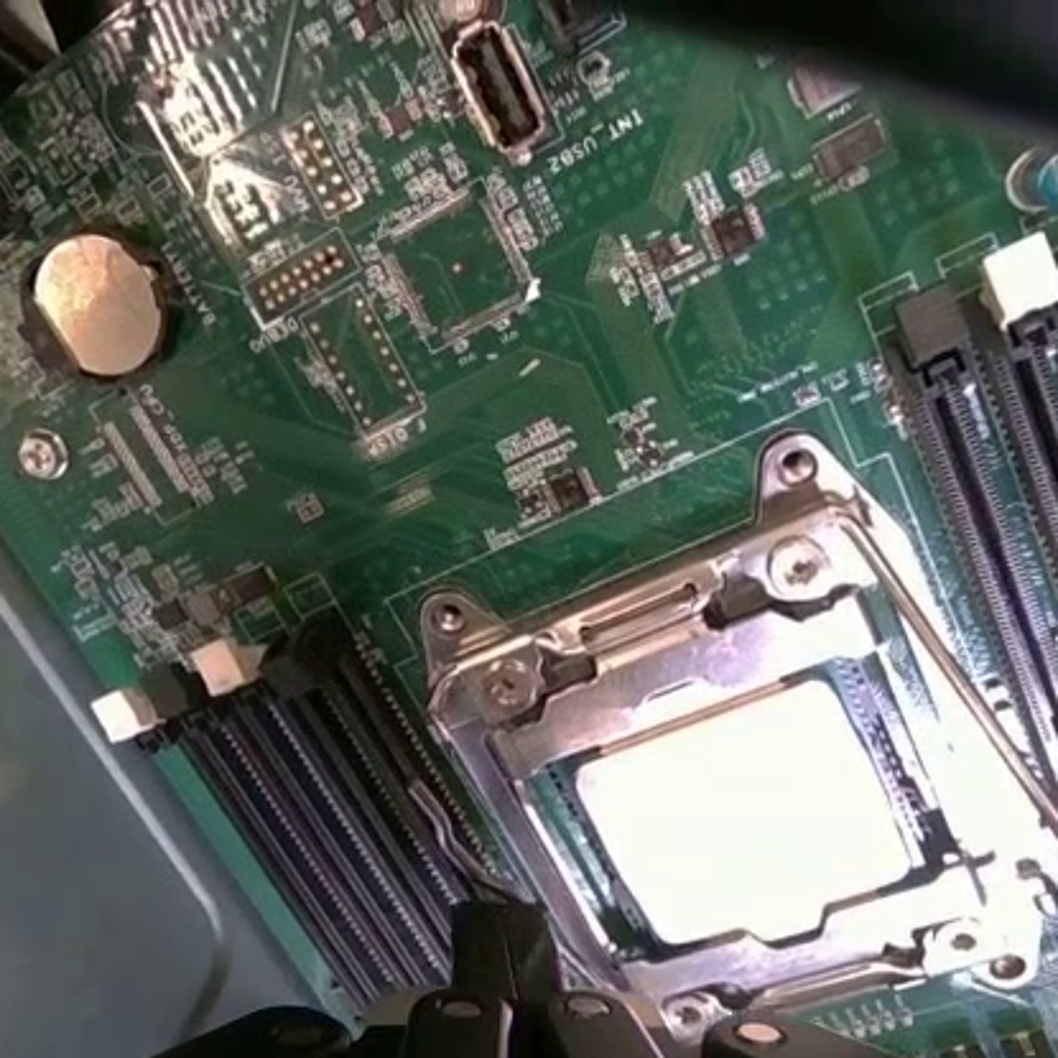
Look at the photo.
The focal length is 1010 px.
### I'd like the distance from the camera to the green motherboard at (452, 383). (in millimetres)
Approx. 146 mm

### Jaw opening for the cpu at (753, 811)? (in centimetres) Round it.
Approx. 4 cm

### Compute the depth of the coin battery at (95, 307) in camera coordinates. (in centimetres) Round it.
Approx. 15 cm

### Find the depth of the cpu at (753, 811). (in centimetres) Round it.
Approx. 16 cm

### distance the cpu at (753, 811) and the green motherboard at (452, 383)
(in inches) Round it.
Approx. 3 in

